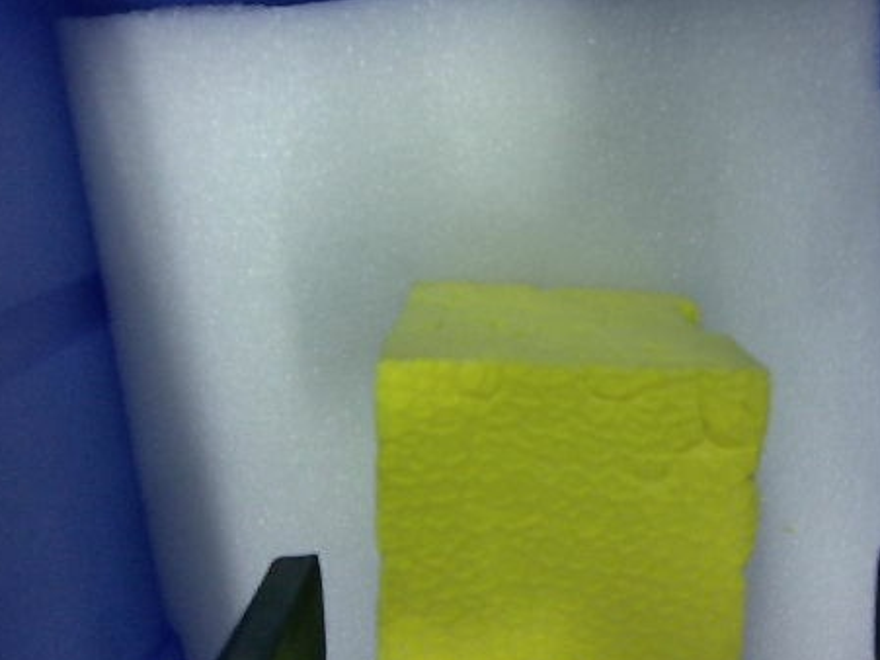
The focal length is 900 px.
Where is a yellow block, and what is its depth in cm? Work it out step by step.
Position in the image: (570, 434)
Endpoints: (379, 499), (756, 499)
Span in the image = 756 - 379 = 377 px
Actual span ~ 5.7 cm
Distance = focal length * actual span / span in the image = 900 * 5.7 / 377 = 13.6 cm
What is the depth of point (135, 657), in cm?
18.6
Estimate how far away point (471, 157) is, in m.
0.191
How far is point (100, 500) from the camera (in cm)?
18.1
